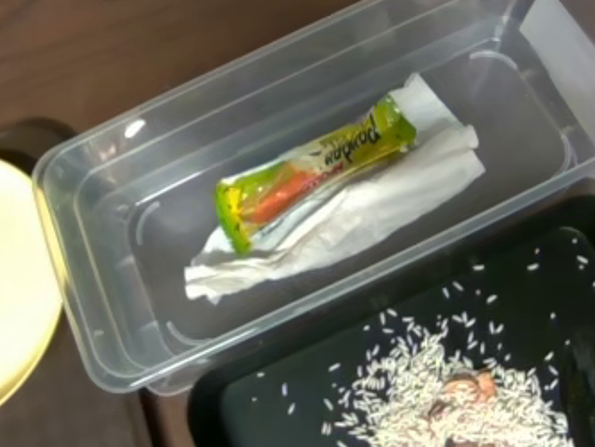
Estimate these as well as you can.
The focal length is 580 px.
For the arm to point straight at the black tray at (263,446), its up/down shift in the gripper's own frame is 22.1 cm down.
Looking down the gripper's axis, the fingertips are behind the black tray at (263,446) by 16.8 cm.
